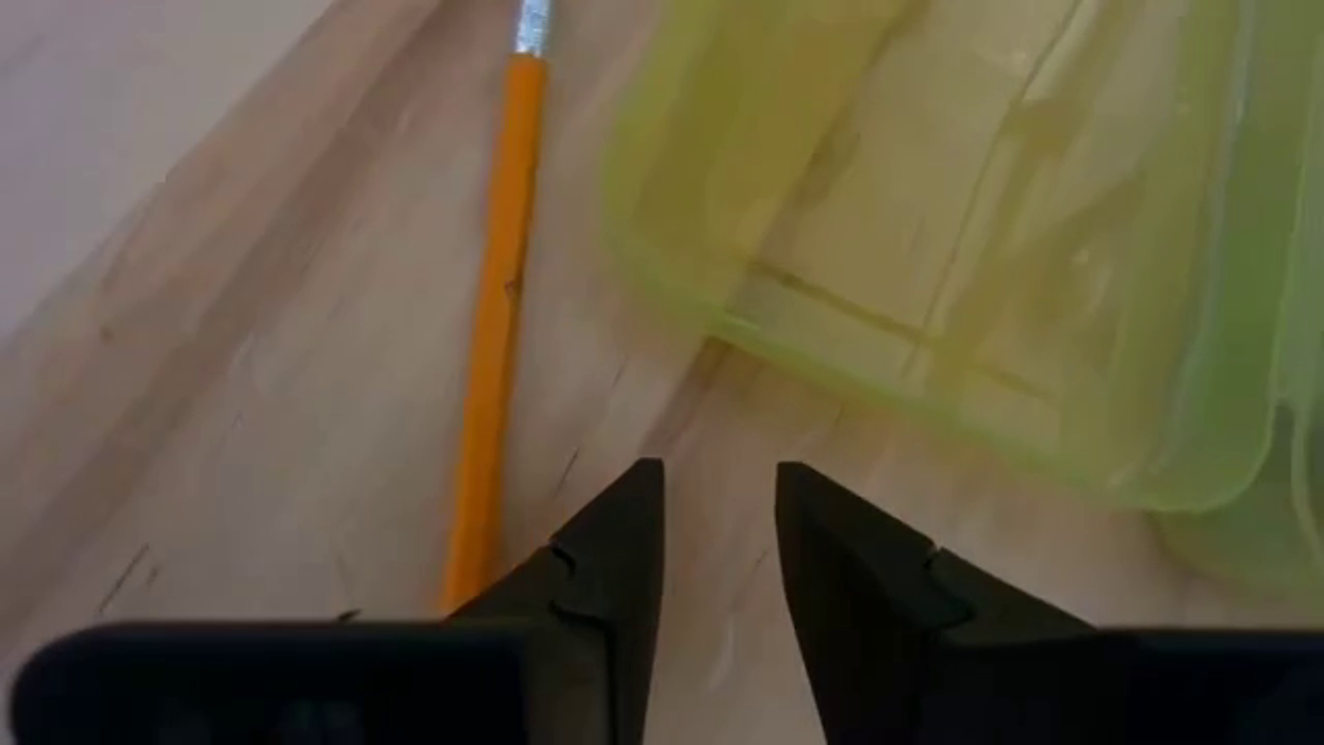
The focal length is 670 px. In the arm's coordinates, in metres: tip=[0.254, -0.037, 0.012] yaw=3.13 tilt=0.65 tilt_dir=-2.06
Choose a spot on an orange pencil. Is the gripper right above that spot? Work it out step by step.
Orange pencil: at (497, 309)
Spot straight below the gripper: (684, 501)
Gap right in the picture ≈ -0.036 m
Gap up in the picture ≈ 0.034 m
Picture right, in the arm's axes = (cos(yaw), sin(yaw)) = (cos(3.13), sin(3.13)) = (-1.000, 0.012)
Picture up, in the arm's axes = (-sin(yaw), cos(yaw)) = (-0.012, -1.000)
Move = gap right * picture right + gap up * picture up = -0.036 * (-1.000, 0.012) + 0.034 * (-0.012, -1.000) = (0.036, -0.034) m
Goal = tip + move = (0.254, -0.037) + (0.036, -0.034) = (0.290, -0.071) m
Length of the move = sqrt(0.036^2 + (-0.034)^2) = 0.050 m
Lined up (within 0.02 m)? 0.050 >= 0.02, so no
